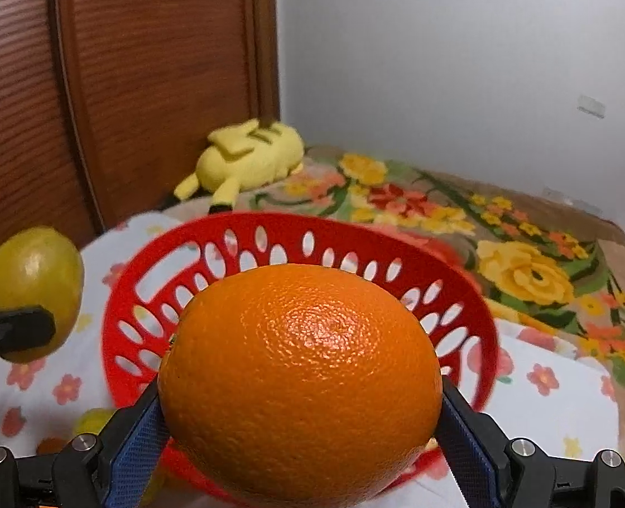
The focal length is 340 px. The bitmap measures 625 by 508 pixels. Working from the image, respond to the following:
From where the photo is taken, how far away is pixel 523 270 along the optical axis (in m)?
0.808

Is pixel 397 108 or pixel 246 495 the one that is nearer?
pixel 246 495

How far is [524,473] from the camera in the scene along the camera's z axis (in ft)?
0.180

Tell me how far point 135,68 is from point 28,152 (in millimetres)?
351

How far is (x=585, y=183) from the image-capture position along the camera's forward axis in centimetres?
147.6

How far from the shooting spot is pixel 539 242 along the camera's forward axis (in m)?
0.918

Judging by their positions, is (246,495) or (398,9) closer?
(246,495)

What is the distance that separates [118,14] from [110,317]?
2.782ft

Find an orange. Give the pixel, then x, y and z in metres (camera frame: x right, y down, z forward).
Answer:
(302,388), at (-0.002, 0.031, 0.074)

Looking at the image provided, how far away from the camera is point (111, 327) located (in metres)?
0.184

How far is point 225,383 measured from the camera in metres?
0.075

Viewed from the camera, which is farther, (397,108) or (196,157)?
(397,108)

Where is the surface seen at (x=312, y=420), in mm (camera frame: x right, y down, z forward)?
(0, 38, 72)

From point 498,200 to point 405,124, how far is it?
3.211 feet

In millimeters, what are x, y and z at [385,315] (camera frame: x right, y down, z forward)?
(20, 17, 92)

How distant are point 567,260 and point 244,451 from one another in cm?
111.2

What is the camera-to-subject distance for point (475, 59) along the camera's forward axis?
4.854 ft

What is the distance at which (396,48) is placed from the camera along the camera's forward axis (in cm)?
166.1
